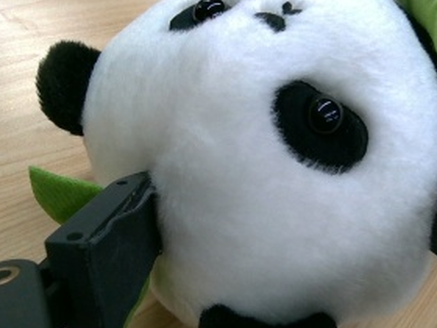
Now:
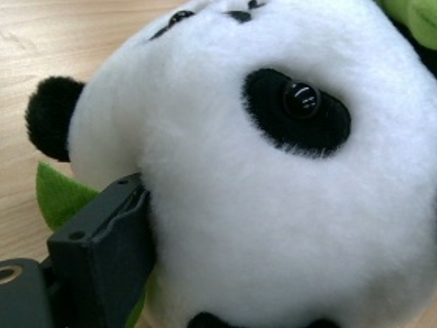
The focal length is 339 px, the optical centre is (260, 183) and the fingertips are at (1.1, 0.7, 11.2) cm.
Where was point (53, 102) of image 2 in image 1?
[66, 72]
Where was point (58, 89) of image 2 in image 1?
[71, 58]
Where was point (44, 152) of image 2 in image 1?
[56, 123]
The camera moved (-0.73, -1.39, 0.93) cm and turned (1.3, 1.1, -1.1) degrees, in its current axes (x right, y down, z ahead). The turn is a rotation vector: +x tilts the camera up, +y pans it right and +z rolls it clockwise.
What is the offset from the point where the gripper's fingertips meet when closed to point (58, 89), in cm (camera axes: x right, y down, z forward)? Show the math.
Same point in image 1: (71, 58)
Lens distortion: small
Without the rotation = (71, 58) rotated by (-1.3, -1.1, 1.1) degrees = (66, 62)
Disparity in y = 62 - 89 = -27 px
Pixels from centre = 62 - 183 = -121 px
Depth = (focal length × move down - pixels from centre × move ahead) / disparity = (339 × (-1.39) - (-121) × 0.93) / (-27) = (-471.21 - (-112.53)) / (-27) = -358.68 / (-27) = 13.3 cm
Right of the camera = (x - centre x) × depth / focal length = (58 - 260) × 13.3 / 339 = -7.9 cm
Down from the camera = (y - centre y) × depth / focal length = (89 - 183) × 13.3 / 339 = -3.7 cm
From the fingertips = (right, down, depth) - fingertips = (-7.9, -3.7, 13.3) - (1.1, 0.7, 11.2) = (-9.0, -4.4, 2.1) cm
Between the fingers? no
